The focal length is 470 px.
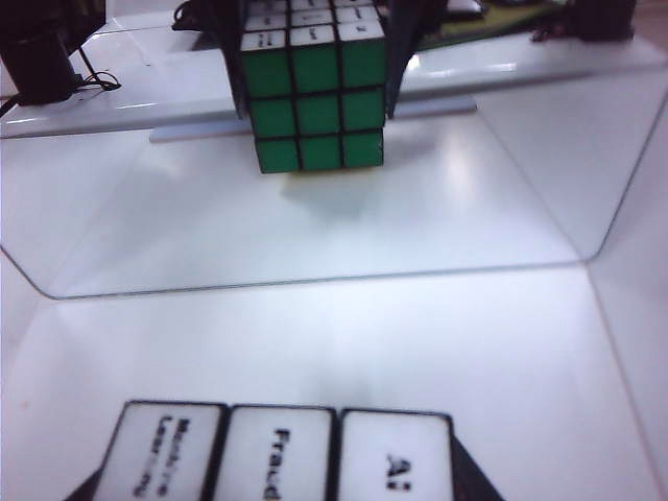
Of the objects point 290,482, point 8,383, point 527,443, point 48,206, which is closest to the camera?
point 290,482

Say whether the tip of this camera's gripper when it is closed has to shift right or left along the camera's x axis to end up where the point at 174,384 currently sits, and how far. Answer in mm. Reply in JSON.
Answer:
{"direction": "left", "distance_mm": 44}

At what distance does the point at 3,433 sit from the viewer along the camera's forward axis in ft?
0.492

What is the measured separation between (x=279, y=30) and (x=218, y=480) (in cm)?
16.5

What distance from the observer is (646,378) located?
14.1cm

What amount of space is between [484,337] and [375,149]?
0.093 meters

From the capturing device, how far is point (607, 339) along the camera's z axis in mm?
149

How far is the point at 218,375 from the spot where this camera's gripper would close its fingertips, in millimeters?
66

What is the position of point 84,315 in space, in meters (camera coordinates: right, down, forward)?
(-0.092, 0.024, 0.172)

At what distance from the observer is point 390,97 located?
192mm

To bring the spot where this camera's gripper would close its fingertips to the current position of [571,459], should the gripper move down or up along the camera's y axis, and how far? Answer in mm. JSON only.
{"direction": "down", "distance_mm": 21}

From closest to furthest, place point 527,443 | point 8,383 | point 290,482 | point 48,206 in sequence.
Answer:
point 290,482 < point 527,443 < point 8,383 < point 48,206

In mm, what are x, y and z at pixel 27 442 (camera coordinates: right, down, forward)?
(-97, 60, 148)

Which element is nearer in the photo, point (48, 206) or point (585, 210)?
point (585, 210)

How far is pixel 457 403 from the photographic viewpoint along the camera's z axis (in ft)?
0.465

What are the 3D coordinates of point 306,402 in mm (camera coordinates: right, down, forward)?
(-10, 47, 146)

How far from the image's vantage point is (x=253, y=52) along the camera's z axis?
0.583ft

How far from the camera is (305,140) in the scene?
200 mm

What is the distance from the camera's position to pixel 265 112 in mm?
192

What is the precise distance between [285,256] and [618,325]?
11.4 cm

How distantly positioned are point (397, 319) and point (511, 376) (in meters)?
0.039

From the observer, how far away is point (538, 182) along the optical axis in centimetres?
18.8

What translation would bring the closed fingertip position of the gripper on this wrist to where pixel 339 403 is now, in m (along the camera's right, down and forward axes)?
(0.009, 0.010, 0.049)

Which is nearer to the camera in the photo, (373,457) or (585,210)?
(373,457)

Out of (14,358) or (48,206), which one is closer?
(14,358)

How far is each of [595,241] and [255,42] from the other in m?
0.145

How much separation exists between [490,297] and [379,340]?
1.60 inches
